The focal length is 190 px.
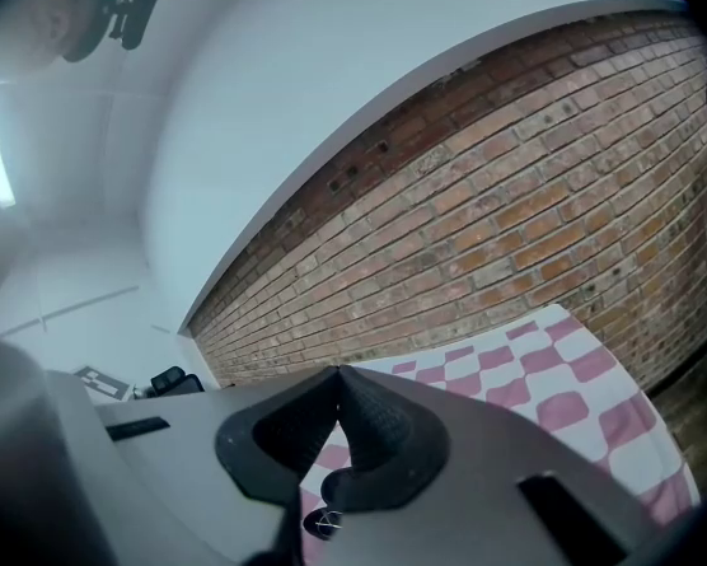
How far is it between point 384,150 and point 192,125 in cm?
106.5

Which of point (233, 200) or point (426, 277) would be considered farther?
point (233, 200)

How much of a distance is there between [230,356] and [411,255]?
1555 mm

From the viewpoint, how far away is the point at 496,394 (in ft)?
0.98

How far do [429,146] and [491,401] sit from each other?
61.1cm

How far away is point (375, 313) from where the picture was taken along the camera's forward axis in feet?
2.13

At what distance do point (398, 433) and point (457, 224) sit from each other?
0.53m

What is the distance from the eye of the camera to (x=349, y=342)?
73.7 cm

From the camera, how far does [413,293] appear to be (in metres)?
0.57

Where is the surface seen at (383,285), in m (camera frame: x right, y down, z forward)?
(0.095, 0.008, 0.610)

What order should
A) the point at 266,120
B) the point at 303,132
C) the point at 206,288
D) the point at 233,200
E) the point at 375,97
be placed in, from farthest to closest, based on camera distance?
the point at 206,288 > the point at 233,200 > the point at 266,120 > the point at 303,132 > the point at 375,97

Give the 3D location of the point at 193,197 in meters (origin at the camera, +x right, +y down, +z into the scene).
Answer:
(-0.830, -0.438, 0.766)

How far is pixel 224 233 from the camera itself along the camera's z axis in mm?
701

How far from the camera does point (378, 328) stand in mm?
663

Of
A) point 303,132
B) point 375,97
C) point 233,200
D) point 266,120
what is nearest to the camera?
point 375,97

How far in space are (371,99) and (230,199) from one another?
0.61 metres

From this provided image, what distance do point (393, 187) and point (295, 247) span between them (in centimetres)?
42.4

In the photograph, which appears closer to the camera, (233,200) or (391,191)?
(391,191)

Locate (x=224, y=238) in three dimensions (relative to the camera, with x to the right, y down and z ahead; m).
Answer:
(-0.548, -0.186, 0.708)

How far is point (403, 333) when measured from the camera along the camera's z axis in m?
0.62

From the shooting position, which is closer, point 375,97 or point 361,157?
point 375,97

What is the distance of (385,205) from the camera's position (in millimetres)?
534

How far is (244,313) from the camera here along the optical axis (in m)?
1.03
